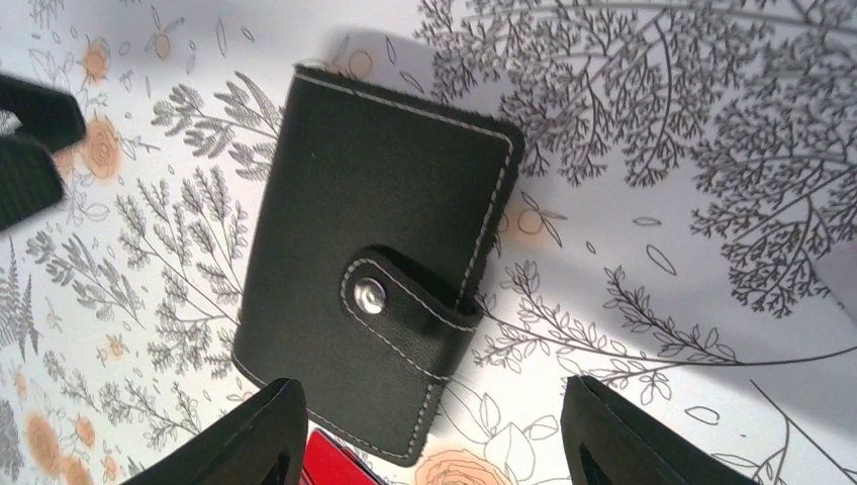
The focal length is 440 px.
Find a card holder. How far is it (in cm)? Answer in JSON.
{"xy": [394, 171], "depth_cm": 11.6}
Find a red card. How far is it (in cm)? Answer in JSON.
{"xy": [325, 452], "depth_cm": 16.1}
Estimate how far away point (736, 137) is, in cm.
9.4
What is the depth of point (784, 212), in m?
0.092
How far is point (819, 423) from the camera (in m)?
0.094
